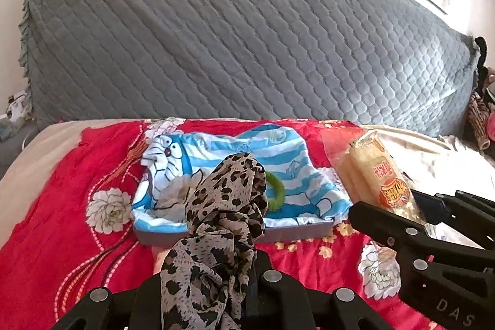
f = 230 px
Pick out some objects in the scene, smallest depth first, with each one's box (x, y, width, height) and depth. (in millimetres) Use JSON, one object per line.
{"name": "gray shallow box", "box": [135, 222, 198, 25], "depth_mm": 328}
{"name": "blue striped cloth", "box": [132, 124, 220, 109], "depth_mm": 361}
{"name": "green ring", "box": [266, 171, 19, 41], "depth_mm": 367}

